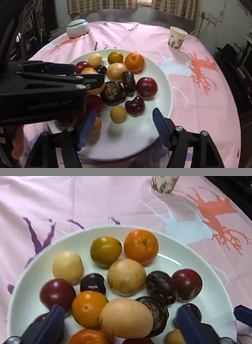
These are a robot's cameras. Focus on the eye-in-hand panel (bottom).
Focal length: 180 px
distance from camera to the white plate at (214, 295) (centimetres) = 20
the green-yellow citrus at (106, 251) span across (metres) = 0.04
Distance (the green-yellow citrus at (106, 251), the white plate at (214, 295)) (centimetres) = 15
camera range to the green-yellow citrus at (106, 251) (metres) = 0.21
